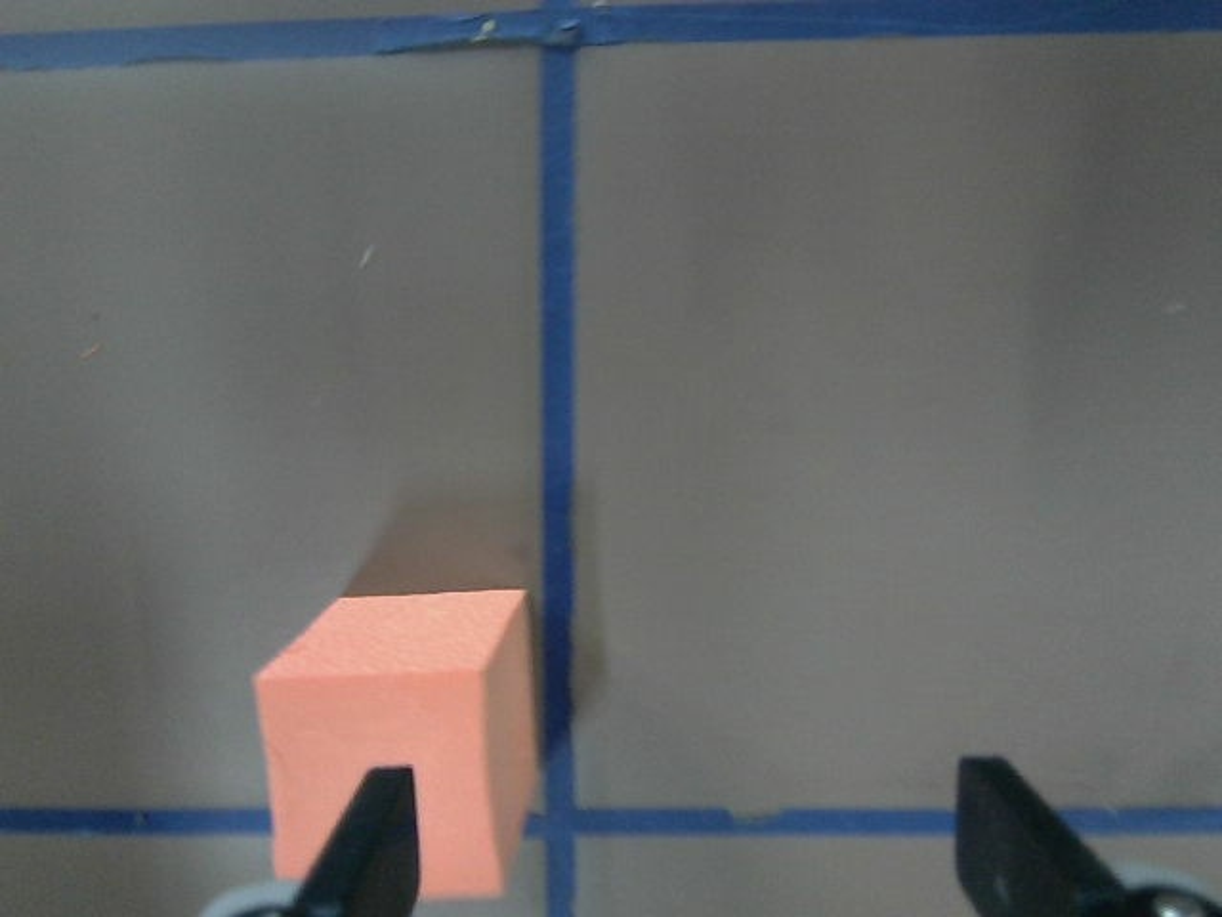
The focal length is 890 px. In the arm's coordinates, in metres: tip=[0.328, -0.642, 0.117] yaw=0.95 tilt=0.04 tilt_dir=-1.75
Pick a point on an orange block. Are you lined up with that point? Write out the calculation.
Orange block: at (396, 679)
Where the gripper would land: (668, 607)
Gap right in the image ~ -0.068 m
Gap up in the image ~ -0.001 m
Image right, in the arm's axes = (cos(yaw), sin(yaw)) = (cos(0.95), sin(0.95)) = (0.582, 0.813)
Image up, in the arm's axes = (-sin(yaw), cos(yaw)) = (-0.813, 0.582)
Move = gap right * image right + gap up * image up = -0.068 * (0.582, 0.813) + (-0.001) * (-0.813, 0.582) = (-0.039, -0.056) m
Goal = tip + move = (0.328, -0.642) + (-0.039, -0.056) = (0.289, -0.698) m
Length of the move = sqrt((-0.039)**2 + (-0.056)**2) = 0.068 m
Lined up (within 0.02 m)? 0.068 >= 0.02, so no
